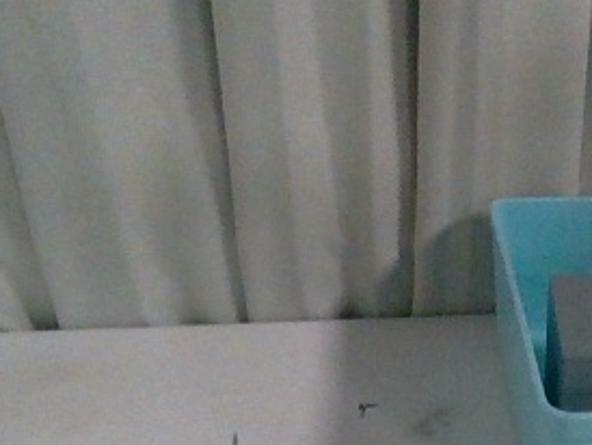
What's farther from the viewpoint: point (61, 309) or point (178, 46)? Point (61, 309).
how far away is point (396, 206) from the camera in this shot 0.591 m.
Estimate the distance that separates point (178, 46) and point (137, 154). 0.076 m.
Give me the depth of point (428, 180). 0.569 m.
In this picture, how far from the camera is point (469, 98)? 0.535 m.
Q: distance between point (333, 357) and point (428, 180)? 0.138 m.
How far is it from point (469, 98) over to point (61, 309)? 0.327 m.
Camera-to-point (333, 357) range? 0.595 m.
